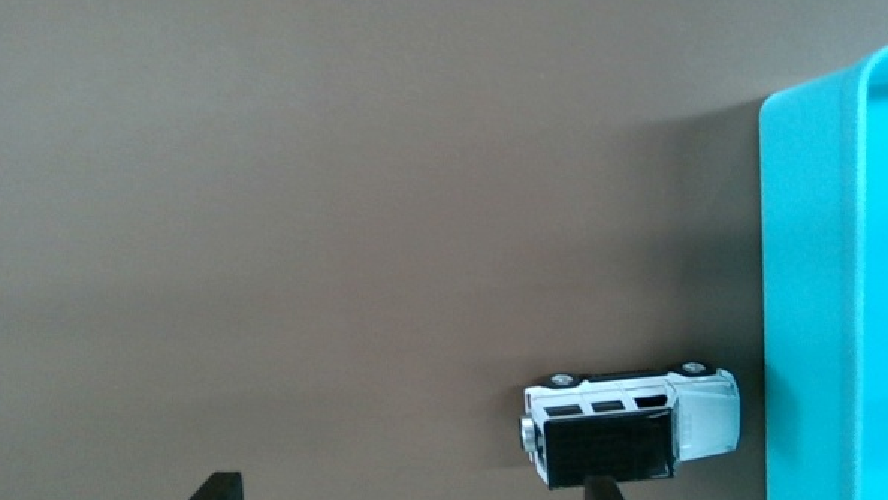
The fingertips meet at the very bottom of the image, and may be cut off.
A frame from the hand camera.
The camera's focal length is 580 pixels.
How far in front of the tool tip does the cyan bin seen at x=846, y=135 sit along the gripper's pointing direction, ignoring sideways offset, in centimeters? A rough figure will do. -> Projected onto the approach axis, the distance from the fingertips to the cyan bin seen at x=846, y=135 comes to 6 cm.
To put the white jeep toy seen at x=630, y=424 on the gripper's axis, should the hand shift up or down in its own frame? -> In the gripper's own frame, the vertical direction toward the white jeep toy seen at x=630, y=424 is down.
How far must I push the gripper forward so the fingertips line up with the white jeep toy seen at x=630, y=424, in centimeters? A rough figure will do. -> The along-axis distance from the fingertips to the white jeep toy seen at x=630, y=424 works out to 15 cm.
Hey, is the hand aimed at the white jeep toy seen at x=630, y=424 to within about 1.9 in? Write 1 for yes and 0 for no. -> 0
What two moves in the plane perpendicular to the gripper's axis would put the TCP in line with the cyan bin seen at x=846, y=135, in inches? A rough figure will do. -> In the gripper frame, pointing the fingers straight at the cyan bin seen at x=846, y=135 calls for a shift of 6 in right and 4 in up.
